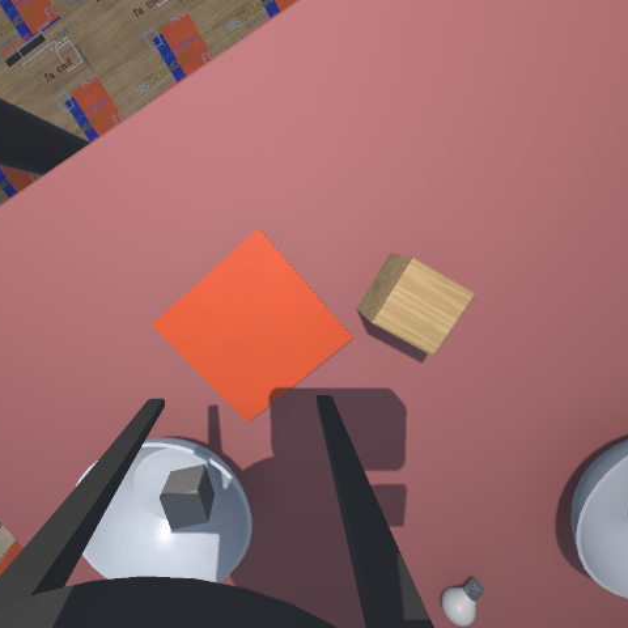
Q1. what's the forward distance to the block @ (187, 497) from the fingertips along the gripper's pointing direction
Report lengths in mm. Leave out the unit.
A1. 78

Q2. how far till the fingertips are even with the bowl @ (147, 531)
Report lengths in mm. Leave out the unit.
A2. 98

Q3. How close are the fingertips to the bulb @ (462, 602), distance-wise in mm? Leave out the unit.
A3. 310

